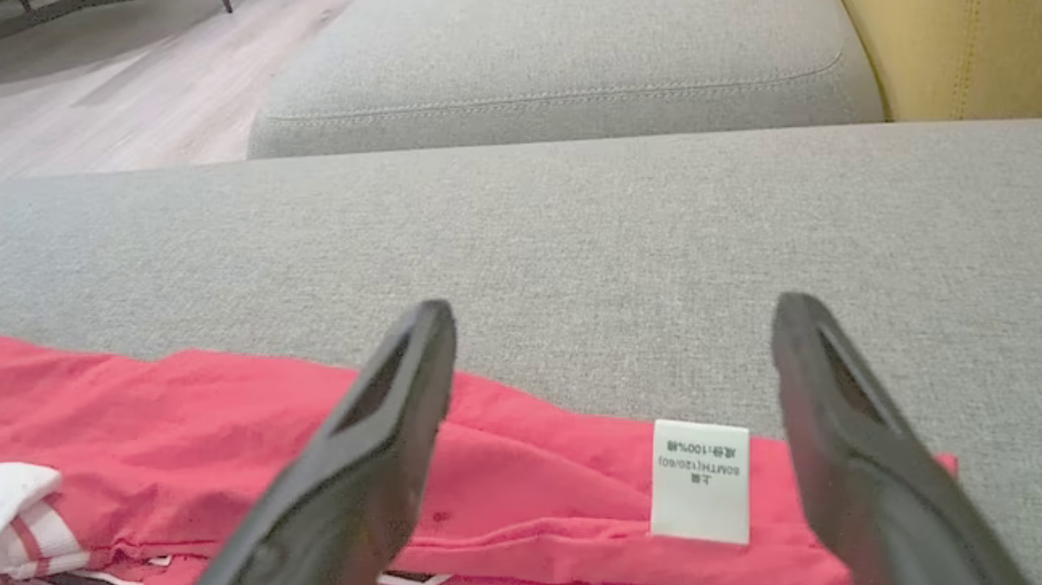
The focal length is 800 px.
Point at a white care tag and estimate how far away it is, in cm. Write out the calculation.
Position in the image: (699, 450)
Edges: (700, 539), (703, 423)
Size in pixels = √((703 − 700)² + (539 − 423)²) = 116 px
Actual size ≈ 3.2 cm
Depth = focal length × actual size ÷ size in pixels = 800 × 3.2 ÷ 116 = 22.1 cm
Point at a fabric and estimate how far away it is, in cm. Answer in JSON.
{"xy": [555, 39], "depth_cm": 69.0}
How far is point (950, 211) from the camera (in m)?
0.361
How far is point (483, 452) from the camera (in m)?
0.237
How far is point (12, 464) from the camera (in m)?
0.259
